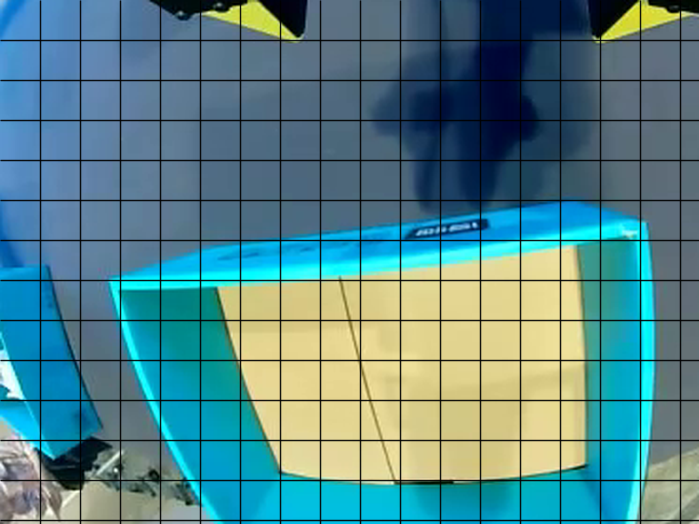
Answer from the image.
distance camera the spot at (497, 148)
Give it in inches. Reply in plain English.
Close to 12 in.

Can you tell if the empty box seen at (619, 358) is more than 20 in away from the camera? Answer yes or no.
no

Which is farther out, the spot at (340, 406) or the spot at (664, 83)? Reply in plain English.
The farther one is the spot at (340, 406).

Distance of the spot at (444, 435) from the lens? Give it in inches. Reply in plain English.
Its depth is about 15 in.

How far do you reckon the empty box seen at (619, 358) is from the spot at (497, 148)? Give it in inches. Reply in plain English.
Just about 8 in.

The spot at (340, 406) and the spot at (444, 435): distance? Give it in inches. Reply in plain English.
Roughly 4 in in a straight line.

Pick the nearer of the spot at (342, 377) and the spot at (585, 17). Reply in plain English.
The spot at (585, 17) is nearer.

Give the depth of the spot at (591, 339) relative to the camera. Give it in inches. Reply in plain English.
That's 11 in.

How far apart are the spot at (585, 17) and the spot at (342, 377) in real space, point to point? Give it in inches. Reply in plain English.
Looks like 16 in.

